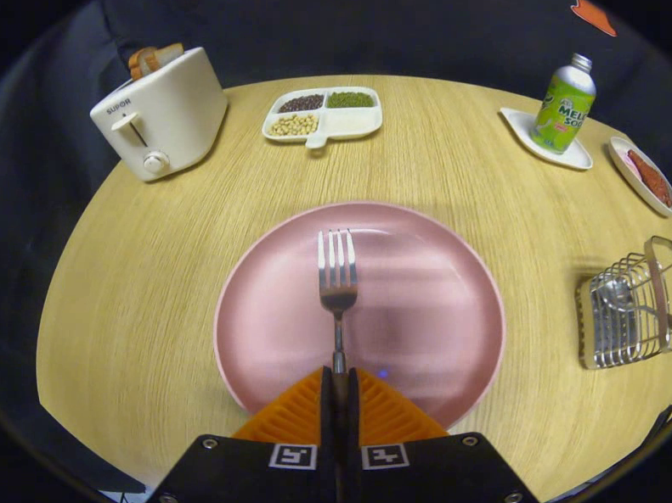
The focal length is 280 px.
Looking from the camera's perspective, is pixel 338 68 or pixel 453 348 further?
pixel 338 68

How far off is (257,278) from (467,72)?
64.6 centimetres

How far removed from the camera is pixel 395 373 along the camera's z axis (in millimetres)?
175

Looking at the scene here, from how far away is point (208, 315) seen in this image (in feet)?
0.719

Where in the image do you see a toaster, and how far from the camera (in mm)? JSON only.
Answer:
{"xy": [160, 113], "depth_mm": 228}

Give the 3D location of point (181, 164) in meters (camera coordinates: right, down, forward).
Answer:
(-0.201, -0.130, 0.306)

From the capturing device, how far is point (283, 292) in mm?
215

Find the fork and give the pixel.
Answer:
(338, 278)

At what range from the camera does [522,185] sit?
25.8 cm

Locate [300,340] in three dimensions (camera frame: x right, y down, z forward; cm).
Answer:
(-2.7, 7.6, 19.6)

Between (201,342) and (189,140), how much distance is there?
10.59 inches

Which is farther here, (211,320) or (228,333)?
(211,320)

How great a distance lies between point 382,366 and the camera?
0.588ft

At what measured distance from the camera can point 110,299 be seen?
0.236 meters

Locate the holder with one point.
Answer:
(631, 304)

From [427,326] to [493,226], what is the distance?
0.132 m

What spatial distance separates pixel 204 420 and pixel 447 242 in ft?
0.867

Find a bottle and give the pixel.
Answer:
[563,104]

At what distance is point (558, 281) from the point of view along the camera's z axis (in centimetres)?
19.6

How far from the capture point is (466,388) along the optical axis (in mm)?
153

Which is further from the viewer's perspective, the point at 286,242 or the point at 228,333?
the point at 286,242

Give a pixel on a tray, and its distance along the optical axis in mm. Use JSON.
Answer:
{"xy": [324, 115], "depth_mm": 333}

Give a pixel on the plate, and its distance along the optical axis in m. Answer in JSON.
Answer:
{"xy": [436, 283], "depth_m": 0.204}
